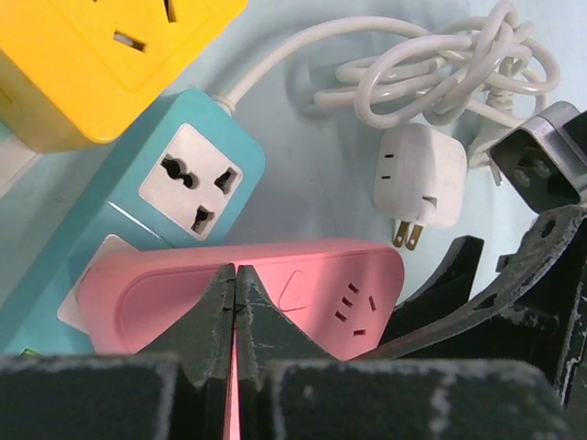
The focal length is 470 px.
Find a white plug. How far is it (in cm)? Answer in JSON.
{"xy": [422, 166], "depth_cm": 27.5}
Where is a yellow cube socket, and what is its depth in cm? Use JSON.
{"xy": [67, 35], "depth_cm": 9.7}
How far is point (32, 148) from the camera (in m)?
0.14
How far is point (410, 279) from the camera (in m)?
0.30
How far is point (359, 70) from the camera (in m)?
0.23
